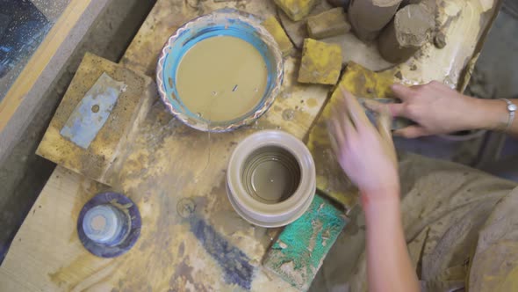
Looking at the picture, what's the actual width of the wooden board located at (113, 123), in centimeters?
I'd put it at 12.0 cm.
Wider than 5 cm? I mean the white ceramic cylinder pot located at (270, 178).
Yes.
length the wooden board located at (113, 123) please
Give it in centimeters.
close to 17.3 cm
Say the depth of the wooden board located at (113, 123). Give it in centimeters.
Looks like 67.9 cm.
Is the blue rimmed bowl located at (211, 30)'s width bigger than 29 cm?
No.
